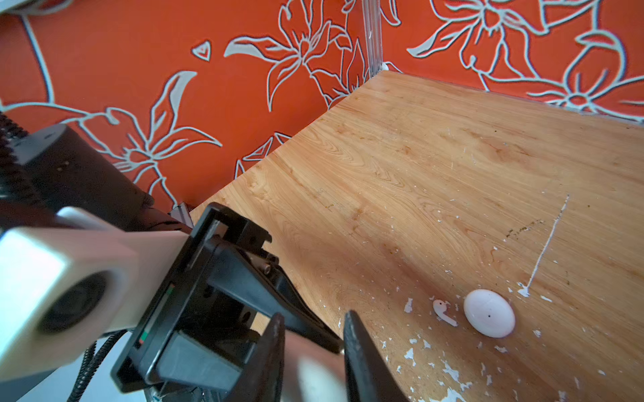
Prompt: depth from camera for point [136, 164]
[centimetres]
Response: 51 centimetres

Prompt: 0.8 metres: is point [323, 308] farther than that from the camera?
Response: no

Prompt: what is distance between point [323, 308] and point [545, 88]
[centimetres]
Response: 61 centimetres

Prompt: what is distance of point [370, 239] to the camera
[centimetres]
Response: 39 centimetres

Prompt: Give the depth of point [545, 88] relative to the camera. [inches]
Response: 19 inches

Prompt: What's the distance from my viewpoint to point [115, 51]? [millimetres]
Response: 414 millimetres

